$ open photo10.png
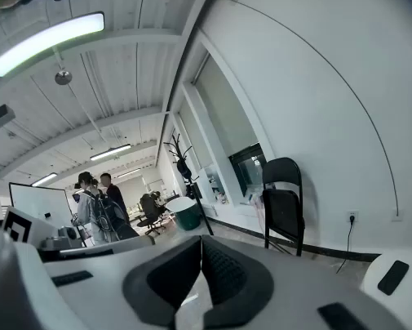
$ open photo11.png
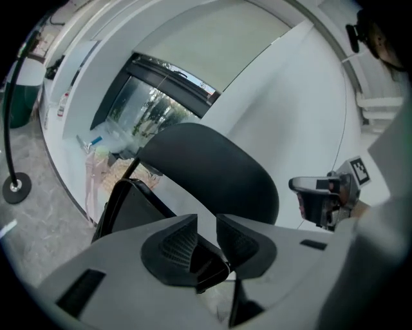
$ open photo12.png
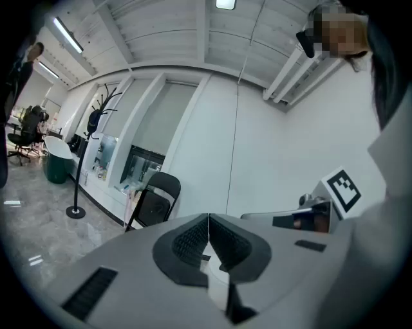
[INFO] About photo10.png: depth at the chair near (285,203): 2.8 feet.
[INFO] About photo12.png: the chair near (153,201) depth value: 3.1 feet.
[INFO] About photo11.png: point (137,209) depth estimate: 0.8 feet.
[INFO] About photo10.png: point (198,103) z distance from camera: 6.4 feet.
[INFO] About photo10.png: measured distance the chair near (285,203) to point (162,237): 9.2 feet.
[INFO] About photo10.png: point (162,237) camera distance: 8.4 feet.
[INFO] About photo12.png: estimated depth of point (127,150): 4.3 feet.
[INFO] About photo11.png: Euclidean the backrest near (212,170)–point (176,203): 0.8 feet.
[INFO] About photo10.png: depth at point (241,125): 4.9 feet.
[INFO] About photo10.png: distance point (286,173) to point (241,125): 2.8 feet.
